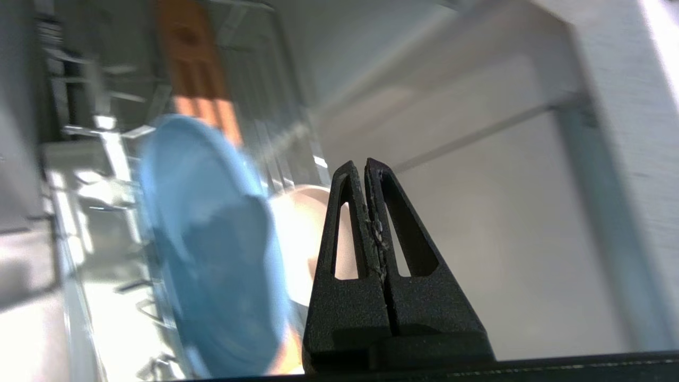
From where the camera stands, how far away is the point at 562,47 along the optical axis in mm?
282

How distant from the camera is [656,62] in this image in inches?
8.81

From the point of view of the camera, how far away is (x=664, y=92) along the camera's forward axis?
22.1cm

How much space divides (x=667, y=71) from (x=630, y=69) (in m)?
0.019

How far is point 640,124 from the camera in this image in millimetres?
231

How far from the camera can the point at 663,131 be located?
221mm

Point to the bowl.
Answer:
[300,233]

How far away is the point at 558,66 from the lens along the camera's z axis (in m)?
0.285

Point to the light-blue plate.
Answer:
(207, 249)

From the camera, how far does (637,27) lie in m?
0.231

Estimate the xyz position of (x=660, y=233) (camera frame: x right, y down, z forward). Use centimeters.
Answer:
(21.3, 2.4, 22.3)

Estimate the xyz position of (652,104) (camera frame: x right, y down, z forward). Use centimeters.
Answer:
(21.0, -6.2, 22.6)

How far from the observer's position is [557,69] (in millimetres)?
286
